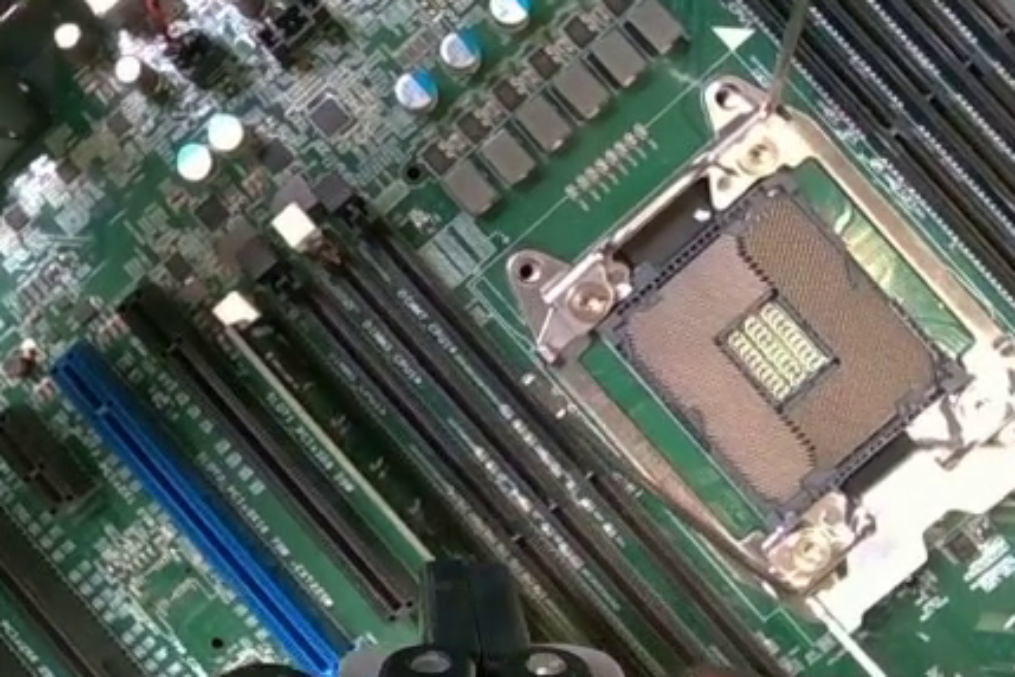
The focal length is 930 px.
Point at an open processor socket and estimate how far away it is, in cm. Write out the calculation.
Pixel: (777, 339)
Edge pixels: (646, 482), (922, 237)
Size in pixels = sqrt((922 - 646)^2 + (482 - 237)^2) = 369 px
Physical size: about 7.8 cm
Depth = focal length * physical size / size in pixels = 930 * 7.8 / 369 = 19.7 cm
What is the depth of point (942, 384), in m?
0.192
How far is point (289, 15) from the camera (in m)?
0.196
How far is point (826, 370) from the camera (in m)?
0.196
